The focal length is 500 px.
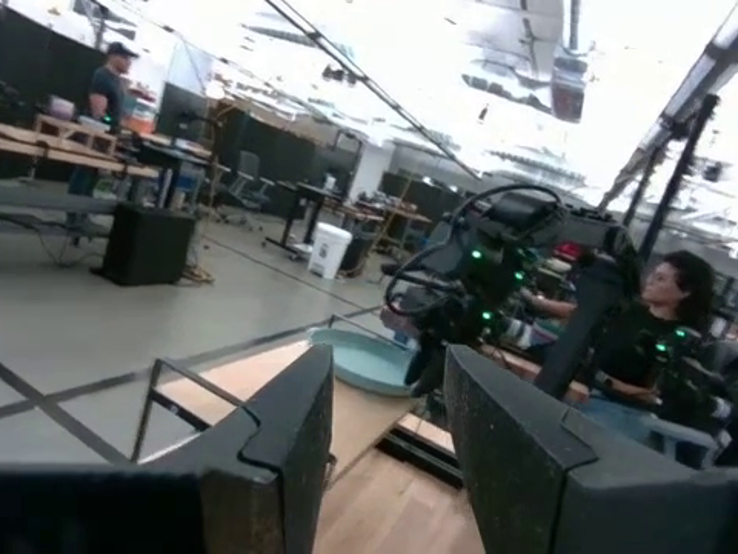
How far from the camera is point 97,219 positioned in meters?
4.218

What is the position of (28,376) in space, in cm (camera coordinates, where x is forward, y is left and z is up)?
(223.4, 158.5, -46.2)

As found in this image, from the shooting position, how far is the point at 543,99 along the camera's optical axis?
5.053m

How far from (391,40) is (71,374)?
14.700 feet

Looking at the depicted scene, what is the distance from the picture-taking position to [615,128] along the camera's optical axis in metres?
5.216

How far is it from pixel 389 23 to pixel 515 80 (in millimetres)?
1425

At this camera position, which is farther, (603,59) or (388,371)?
(603,59)

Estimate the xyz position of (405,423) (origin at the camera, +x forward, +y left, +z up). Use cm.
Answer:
(89.9, -6.4, -26.5)

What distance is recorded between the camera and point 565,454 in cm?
6.3

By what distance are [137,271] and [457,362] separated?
4.165m

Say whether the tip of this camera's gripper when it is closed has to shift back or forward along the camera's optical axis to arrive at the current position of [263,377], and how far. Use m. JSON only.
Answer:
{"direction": "forward", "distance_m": 0.475}

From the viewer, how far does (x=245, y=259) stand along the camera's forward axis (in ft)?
18.226

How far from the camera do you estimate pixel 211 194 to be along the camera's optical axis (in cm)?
546.1

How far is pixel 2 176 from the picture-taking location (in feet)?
10.241

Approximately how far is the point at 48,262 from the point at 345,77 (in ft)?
11.316

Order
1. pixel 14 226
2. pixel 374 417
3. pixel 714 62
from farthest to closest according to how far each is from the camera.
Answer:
pixel 14 226 > pixel 714 62 > pixel 374 417

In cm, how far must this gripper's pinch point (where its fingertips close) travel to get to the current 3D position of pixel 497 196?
56.3

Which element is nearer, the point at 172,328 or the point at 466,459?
the point at 466,459

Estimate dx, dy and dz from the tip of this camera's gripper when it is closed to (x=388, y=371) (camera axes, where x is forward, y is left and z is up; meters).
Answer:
(0.638, -0.022, -0.122)

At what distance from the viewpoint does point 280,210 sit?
582.0 centimetres

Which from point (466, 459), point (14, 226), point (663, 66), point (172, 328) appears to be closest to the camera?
point (466, 459)

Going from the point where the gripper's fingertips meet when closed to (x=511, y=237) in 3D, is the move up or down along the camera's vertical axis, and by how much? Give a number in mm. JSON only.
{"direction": "up", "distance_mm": 63}

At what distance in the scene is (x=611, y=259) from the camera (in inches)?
28.75

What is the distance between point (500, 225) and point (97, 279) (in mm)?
3897

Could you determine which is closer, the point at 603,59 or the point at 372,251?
the point at 603,59

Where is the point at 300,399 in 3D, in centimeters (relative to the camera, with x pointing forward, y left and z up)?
(7.7, 1.1, -1.9)

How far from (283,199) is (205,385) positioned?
5488 mm
